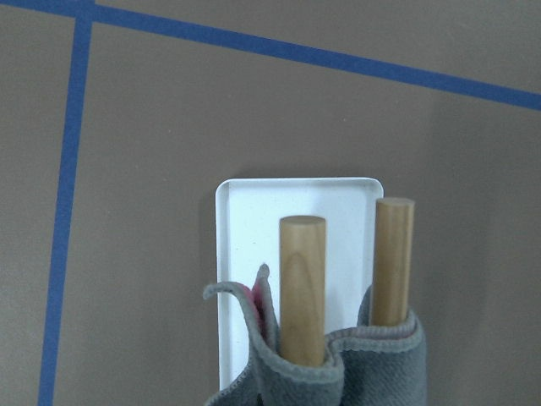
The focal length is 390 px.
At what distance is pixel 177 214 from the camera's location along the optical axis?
0.837 ft

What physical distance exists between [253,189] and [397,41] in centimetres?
13.1

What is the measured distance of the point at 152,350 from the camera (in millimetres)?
268

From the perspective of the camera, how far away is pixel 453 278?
275 millimetres

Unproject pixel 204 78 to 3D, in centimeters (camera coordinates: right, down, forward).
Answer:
(-4.1, -7.8, 24.4)

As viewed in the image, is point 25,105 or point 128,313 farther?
point 128,313

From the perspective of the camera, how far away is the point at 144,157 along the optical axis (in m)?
0.248

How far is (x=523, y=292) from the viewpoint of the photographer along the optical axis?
281mm

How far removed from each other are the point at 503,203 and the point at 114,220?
0.261 meters

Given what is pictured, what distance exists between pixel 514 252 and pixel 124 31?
0.297m

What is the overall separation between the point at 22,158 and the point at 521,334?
1.188ft

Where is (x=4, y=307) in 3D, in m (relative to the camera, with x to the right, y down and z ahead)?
(-0.175, 0.068, 0.257)

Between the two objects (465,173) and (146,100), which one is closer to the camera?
(146,100)

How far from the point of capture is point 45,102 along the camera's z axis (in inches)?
9.42

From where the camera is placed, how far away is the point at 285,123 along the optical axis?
0.251 m

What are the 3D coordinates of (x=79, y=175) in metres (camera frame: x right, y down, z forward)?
(-0.120, -0.018, 0.247)

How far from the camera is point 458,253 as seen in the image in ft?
0.896

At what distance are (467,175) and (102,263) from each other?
0.818 feet

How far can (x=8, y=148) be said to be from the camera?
9.53 inches

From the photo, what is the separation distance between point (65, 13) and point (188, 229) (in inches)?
5.87
